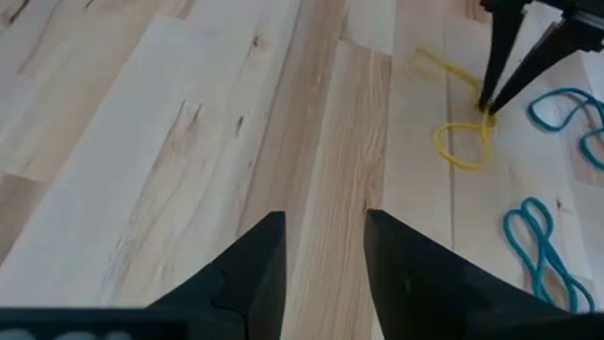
1. Does the spot at (335, 103) or the spot at (329, 286) sit farther from the camera?
Looks like the spot at (335, 103).
2. Identify whichever of the spot at (66, 232) and the spot at (562, 177) lies farther from the camera.
I think the spot at (562, 177).
3. What's the length of the vector from the spot at (247, 28) to the spot at (583, 4) in centimeters?
20.7cm
4. Check whether the distance from the camera to the spot at (583, 4) exceeds 30cm.
no
5. In this image, which is closer: the spot at (50, 269) or the spot at (247, 28)?
The spot at (50, 269) is the nearer one.
